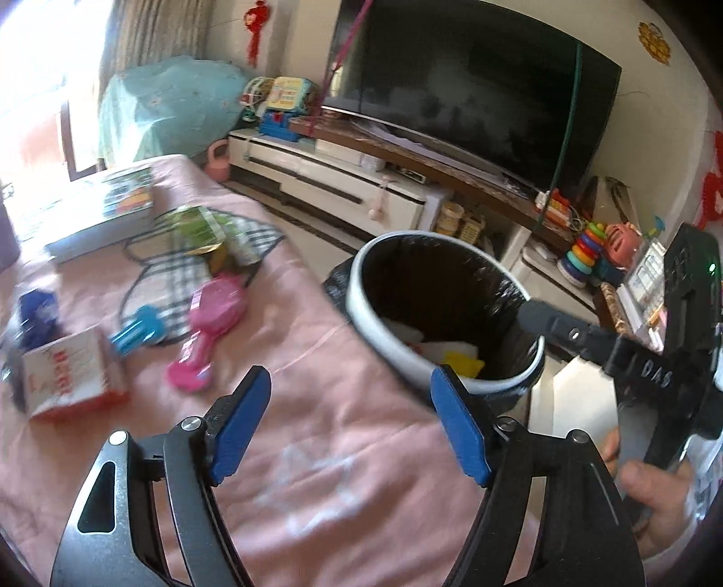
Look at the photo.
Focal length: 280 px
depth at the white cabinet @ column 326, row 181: 44.4 inches.
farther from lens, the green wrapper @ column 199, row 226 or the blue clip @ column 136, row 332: The green wrapper.
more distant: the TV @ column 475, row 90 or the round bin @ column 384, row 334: The TV.
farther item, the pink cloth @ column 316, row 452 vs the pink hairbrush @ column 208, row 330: The pink hairbrush.
